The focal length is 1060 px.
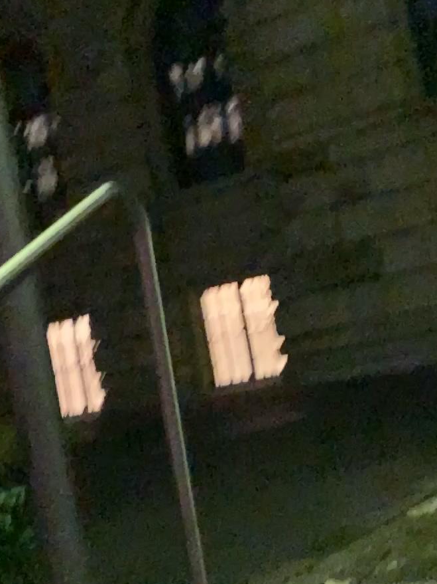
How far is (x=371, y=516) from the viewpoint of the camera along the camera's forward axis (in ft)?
10.7

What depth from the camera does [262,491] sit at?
4162 mm

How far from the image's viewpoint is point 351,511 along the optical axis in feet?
11.2

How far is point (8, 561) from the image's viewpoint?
2.77 metres
